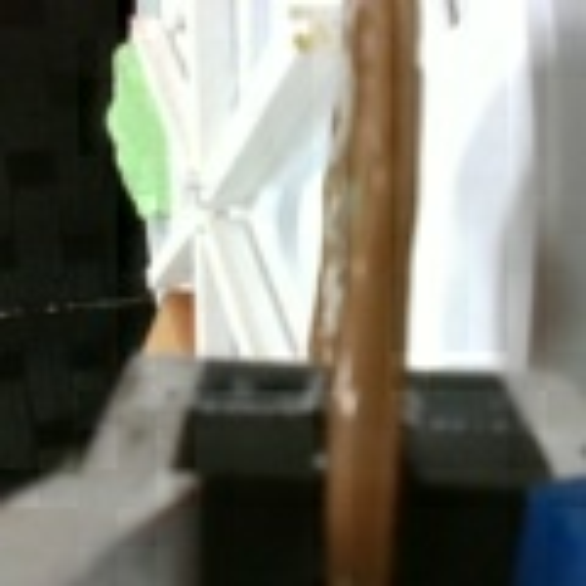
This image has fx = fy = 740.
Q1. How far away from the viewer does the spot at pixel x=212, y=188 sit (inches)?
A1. 7.3 inches

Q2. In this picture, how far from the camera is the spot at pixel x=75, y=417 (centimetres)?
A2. 70.3 centimetres

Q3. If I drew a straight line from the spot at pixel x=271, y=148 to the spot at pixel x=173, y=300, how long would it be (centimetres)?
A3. 13.1 centimetres

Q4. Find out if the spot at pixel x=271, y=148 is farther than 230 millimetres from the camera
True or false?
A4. false

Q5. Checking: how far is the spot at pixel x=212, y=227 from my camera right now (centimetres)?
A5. 19.3 centimetres

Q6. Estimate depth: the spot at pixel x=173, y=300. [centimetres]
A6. 28.3 centimetres

